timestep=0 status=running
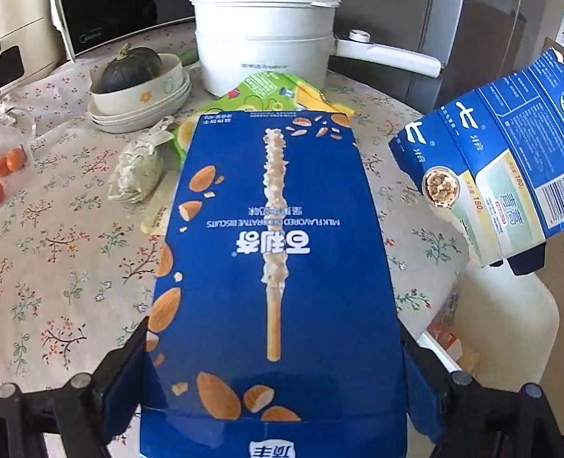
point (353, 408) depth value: 8 centimetres
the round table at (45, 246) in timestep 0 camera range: 25 centimetres
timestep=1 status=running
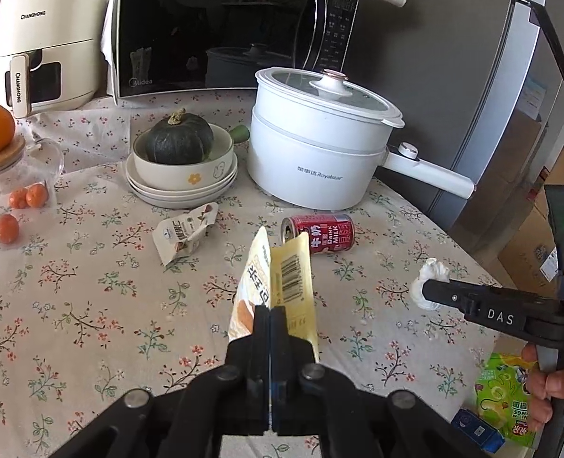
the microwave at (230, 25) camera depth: 40 centimetres
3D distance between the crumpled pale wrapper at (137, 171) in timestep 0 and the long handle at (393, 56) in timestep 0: 43 centimetres
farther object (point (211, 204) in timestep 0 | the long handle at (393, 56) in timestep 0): the long handle at (393, 56) in timestep 0
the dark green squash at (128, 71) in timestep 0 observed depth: 32 centimetres
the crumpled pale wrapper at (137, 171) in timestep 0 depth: 26 centimetres
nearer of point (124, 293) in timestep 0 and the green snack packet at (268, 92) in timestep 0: point (124, 293) in timestep 0
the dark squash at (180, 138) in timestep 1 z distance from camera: 35 centimetres
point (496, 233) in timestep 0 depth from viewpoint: 16 centimetres
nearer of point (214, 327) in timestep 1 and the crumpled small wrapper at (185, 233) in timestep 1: point (214, 327) in timestep 1
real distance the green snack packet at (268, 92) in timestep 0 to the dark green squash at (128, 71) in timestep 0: 21 centimetres
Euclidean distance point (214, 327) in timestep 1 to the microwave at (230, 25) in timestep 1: 46 centimetres
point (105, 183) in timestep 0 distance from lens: 31 centimetres
